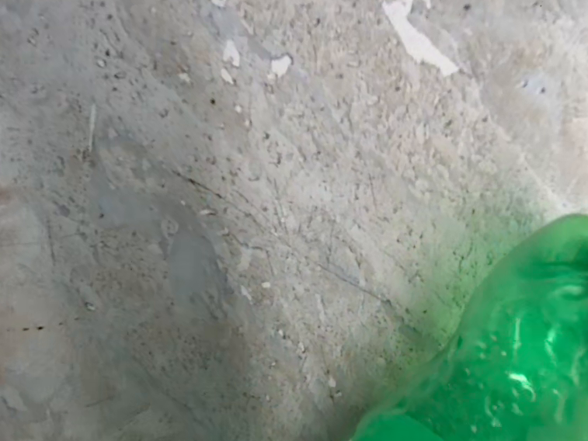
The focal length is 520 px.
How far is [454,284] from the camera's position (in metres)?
0.13

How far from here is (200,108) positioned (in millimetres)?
146

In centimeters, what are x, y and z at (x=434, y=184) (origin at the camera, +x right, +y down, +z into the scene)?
(3.7, -0.9, 13.2)

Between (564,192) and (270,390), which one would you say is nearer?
(564,192)

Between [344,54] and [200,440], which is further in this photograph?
[200,440]

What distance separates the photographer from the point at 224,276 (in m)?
0.15

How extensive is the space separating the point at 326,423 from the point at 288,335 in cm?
2.7

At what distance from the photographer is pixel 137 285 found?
158 millimetres

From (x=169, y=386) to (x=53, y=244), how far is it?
4.9 cm

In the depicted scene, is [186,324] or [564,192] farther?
[186,324]

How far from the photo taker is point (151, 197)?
0.502 feet

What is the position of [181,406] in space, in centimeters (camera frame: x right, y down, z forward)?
(-3.2, 5.2, 16.1)

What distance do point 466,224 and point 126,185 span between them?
9.2 cm

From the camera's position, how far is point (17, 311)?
0.555ft

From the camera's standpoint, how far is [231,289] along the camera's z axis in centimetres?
15.1

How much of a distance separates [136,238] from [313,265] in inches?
1.95

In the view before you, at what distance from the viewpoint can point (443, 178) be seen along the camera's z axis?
0.431 ft

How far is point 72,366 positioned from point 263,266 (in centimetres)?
6.6

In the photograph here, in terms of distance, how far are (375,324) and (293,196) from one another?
39 millimetres

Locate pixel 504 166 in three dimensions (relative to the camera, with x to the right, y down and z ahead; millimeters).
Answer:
(54, -13, 127)

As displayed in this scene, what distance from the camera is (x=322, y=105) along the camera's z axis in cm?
13.7
